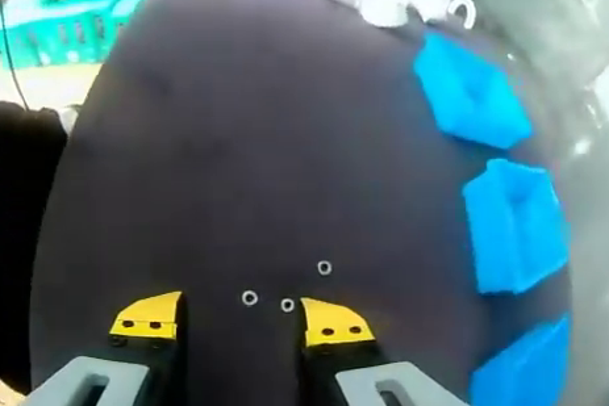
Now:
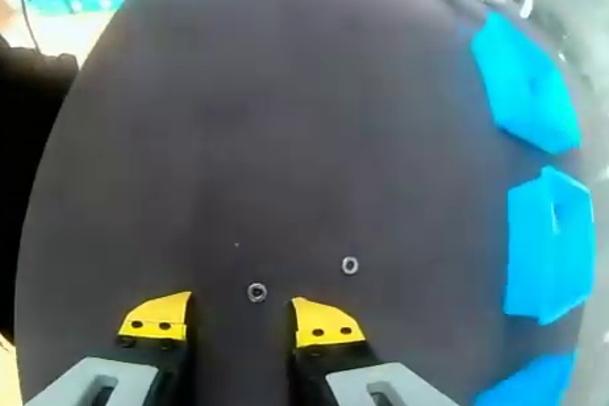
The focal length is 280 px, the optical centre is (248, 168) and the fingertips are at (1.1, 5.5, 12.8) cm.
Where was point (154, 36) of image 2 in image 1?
[137, 92]
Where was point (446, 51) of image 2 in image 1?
[392, 76]
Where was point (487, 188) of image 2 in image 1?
[443, 187]
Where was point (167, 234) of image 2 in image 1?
[164, 255]
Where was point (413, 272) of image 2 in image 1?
[384, 268]
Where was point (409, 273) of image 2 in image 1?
[381, 269]
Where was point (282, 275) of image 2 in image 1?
[267, 281]
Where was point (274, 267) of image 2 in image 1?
[258, 275]
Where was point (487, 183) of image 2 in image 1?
[442, 183]
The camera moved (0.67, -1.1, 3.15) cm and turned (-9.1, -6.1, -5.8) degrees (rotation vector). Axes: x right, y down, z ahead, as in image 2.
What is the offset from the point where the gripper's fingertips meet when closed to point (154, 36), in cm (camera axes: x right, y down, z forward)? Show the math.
Match in image 1: (137, 92)
Lens distortion: too large to triangulate
Depth by eye ≈ 18.0 cm
Right of the camera ≈ -6.9 cm
Down from the camera ≈ -9.7 cm
From the fingertips = (right, down, depth) - fingertips = (-6.9, -9.7, 18.0) - (1.1, 5.5, 12.8) = (-8.0, -15.2, 5.2) cm
Between the fingers? no
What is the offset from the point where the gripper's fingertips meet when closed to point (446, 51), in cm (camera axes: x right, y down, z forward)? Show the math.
Match in image 1: (392, 76)
Lens distortion: too large to triangulate
Depth by eye ≈ 20.4 cm
Right of the camera ≈ 19.3 cm
Down from the camera ≈ -11.4 cm
From the fingertips = (right, down, depth) - fingertips = (19.3, -11.4, 20.4) - (1.1, 5.5, 12.8) = (18.2, -16.9, 7.6) cm
Between the fingers? no
